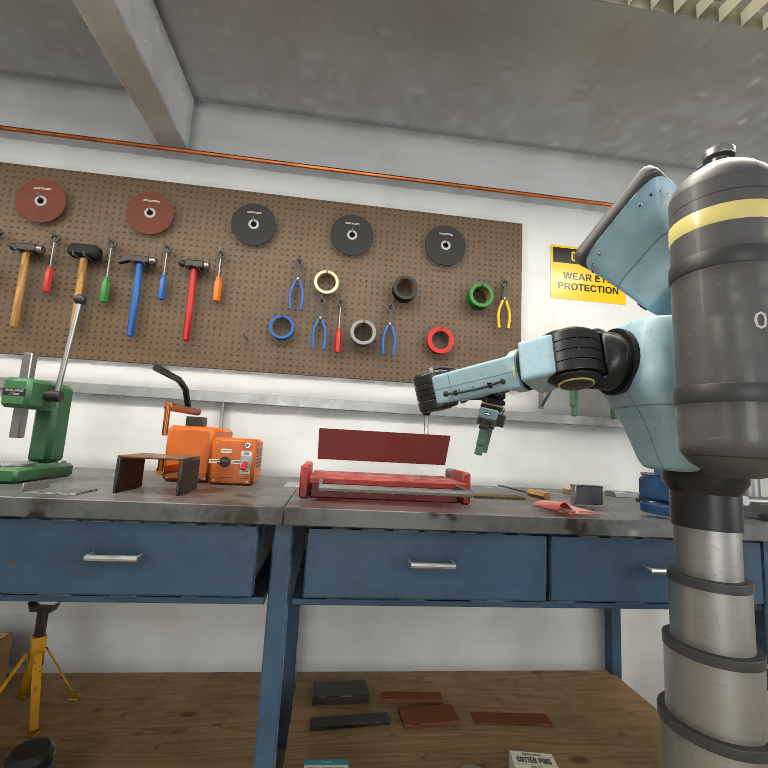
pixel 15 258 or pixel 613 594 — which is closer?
pixel 613 594

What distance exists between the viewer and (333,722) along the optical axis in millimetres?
1240

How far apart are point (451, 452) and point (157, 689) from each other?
50.62 inches

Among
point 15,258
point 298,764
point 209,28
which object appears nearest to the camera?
point 298,764

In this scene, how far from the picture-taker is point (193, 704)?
4.280 ft

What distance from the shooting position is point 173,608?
5.034 ft

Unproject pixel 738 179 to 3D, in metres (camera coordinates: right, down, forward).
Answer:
(0.514, -0.297, 0.613)

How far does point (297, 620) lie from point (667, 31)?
7.738ft

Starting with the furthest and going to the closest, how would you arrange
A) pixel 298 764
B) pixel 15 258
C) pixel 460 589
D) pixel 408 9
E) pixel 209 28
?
1. pixel 15 258
2. pixel 209 28
3. pixel 408 9
4. pixel 298 764
5. pixel 460 589

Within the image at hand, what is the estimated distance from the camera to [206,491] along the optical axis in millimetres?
1112

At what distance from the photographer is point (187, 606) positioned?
5.055ft

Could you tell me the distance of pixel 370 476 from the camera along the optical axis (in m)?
1.15

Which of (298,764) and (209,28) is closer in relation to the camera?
(298,764)

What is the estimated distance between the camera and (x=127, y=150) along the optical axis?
1.73 metres

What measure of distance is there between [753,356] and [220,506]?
3.205 feet

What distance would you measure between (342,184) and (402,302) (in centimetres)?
58.5

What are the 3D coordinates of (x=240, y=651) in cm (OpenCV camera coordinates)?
(-52.4, 97.6, 154.3)

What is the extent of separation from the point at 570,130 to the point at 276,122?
1.27m

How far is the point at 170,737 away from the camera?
3.804 feet

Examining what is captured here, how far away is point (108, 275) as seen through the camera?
164.0cm

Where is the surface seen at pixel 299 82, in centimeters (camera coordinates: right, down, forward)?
(-33.4, -119.1, 166.9)

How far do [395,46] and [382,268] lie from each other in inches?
30.06
